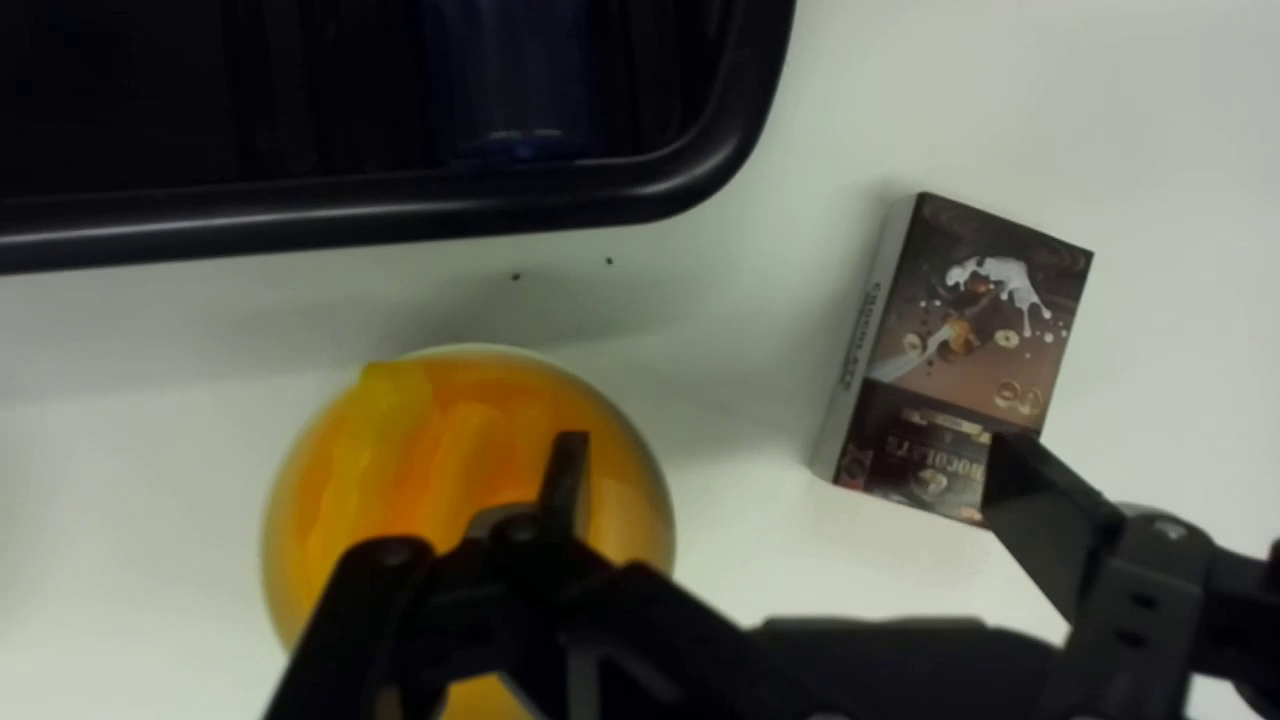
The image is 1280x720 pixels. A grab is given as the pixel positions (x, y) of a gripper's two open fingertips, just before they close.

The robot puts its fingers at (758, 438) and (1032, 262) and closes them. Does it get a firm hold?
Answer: No

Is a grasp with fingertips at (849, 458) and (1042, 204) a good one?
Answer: No

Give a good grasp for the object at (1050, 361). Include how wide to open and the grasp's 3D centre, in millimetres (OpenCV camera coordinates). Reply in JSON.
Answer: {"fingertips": [[815, 321], [1056, 400]], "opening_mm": 74, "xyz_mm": [80, 0, 199]}

